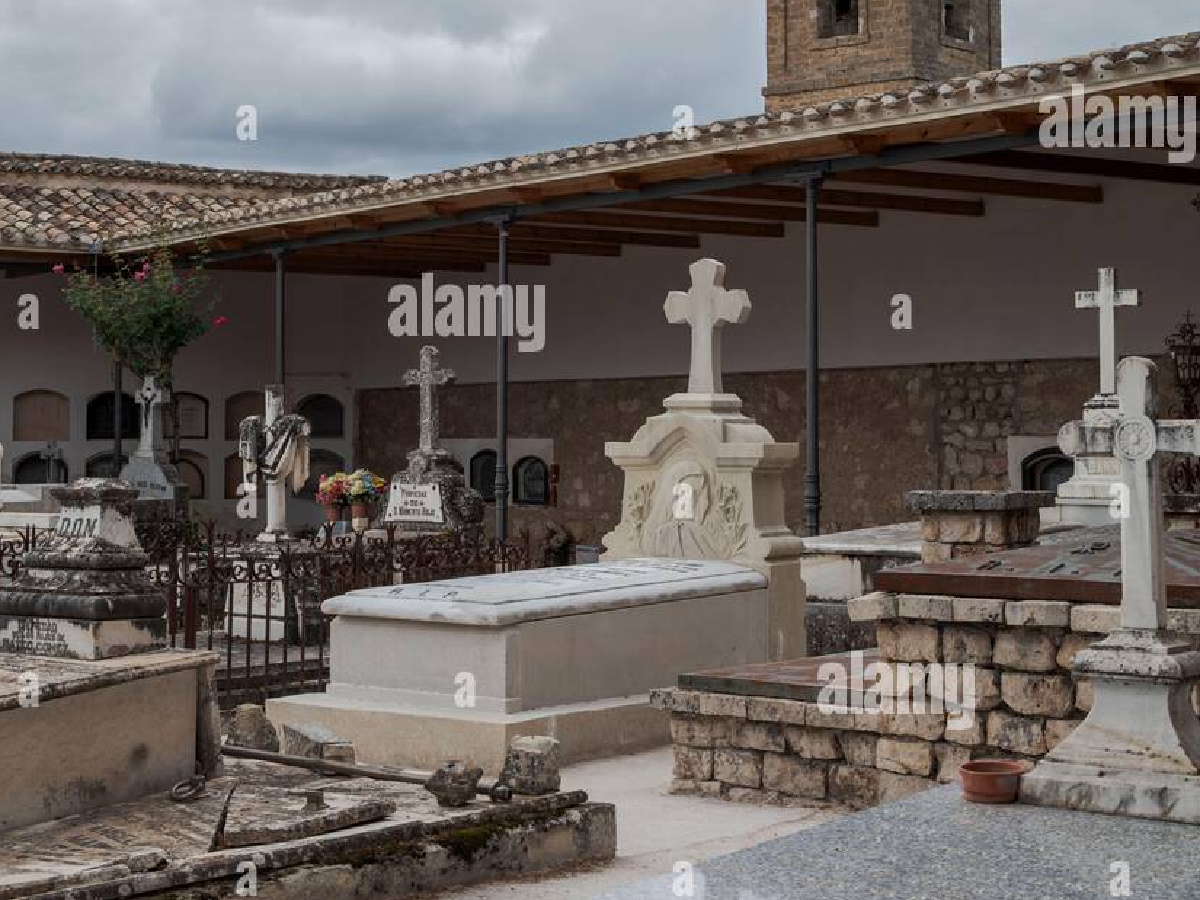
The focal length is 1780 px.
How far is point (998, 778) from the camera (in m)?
4.840
